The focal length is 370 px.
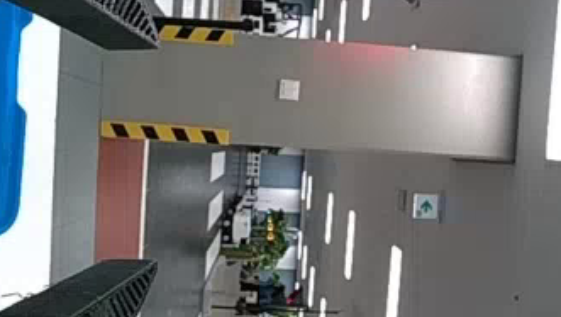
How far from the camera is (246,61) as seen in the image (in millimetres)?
2309

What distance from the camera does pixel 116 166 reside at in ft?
8.85

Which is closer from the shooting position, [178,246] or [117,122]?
[117,122]

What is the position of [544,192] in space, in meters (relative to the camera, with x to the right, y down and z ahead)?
(1.547, 0.199, 2.075)

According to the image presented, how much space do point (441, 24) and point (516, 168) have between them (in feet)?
6.16

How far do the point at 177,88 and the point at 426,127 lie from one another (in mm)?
1604

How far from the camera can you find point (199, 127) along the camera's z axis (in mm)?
2312

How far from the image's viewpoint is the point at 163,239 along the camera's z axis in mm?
4008

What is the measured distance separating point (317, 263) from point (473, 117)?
733.4cm

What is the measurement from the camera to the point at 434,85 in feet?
7.66

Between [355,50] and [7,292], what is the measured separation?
220.3cm

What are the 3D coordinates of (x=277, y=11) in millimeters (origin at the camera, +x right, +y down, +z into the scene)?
(-73, -3419, 8442)

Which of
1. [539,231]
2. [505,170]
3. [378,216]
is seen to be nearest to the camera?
[539,231]

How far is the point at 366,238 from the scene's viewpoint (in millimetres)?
5777

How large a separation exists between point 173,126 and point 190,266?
12.295ft

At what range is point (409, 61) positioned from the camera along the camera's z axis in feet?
7.65

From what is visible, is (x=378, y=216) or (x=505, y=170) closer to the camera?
(x=505, y=170)

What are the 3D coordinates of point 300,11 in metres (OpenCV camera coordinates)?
(0.483, -3.475, 8.558)

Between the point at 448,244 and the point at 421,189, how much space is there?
0.81 m

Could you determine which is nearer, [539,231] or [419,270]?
[539,231]

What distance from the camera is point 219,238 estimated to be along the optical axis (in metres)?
8.60

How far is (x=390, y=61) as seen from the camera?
2.33 metres

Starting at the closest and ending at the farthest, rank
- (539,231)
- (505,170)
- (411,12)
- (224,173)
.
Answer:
(539,231)
(505,170)
(411,12)
(224,173)
